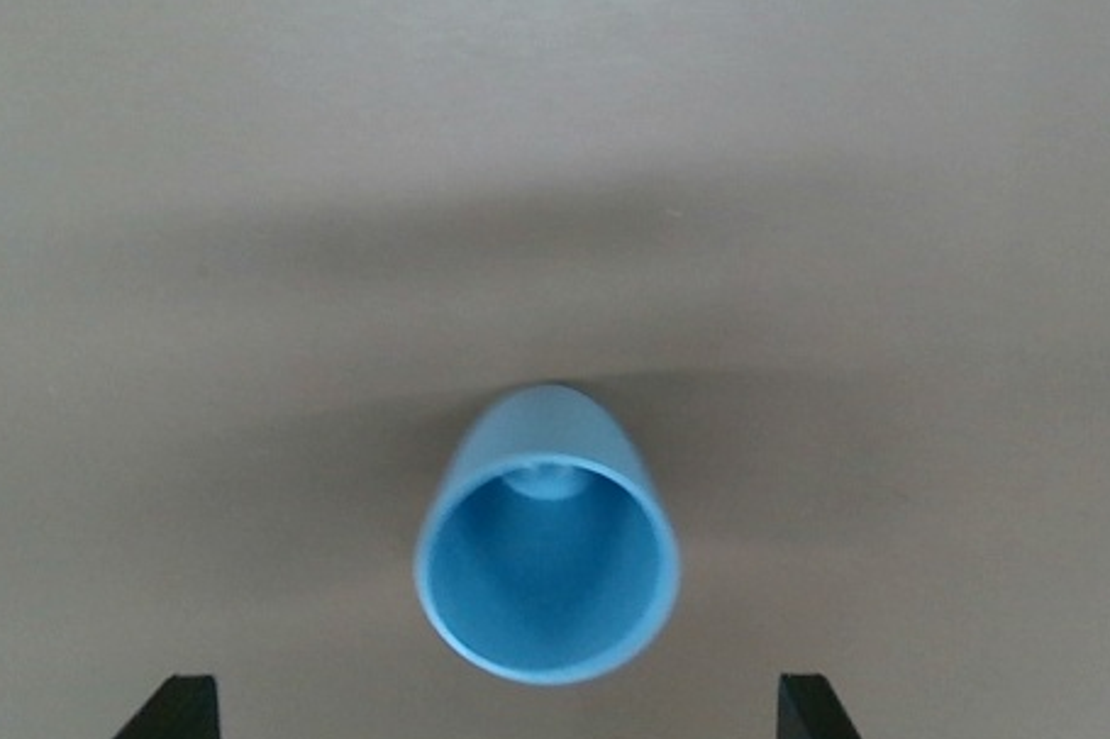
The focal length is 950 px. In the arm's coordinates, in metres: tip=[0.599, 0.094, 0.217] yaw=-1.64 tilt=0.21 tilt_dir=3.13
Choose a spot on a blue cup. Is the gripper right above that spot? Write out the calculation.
Blue cup: pixel (545, 571)
Where the gripper would land: (527, 335)
Gap right in the picture ≈ 0.005 m
Gap up in the picture ≈ -0.082 m
Picture right, in the arm's axes = (cos(yaw), sin(yaw)) = (cos(-1.64), sin(-1.64)) = (-0.069, -0.998)
Picture up, in the arm's axes = (-sin(yaw), cos(yaw)) = (0.998, -0.069)
Move = gap right × picture right + gap up × picture up = 0.005 × (-0.069, -0.998) + (-0.082) × (0.998, -0.069) = (-0.082, 0.001) m
Target = tip + move = (0.599, 0.094) + (-0.082, 0.001) = (0.517, 0.095) m
Distance to move = √((-0.082)² + 0.001²) = 0.082 m
Lined up (within 0.02 m)? 0.082 ≥ 0.02, so no
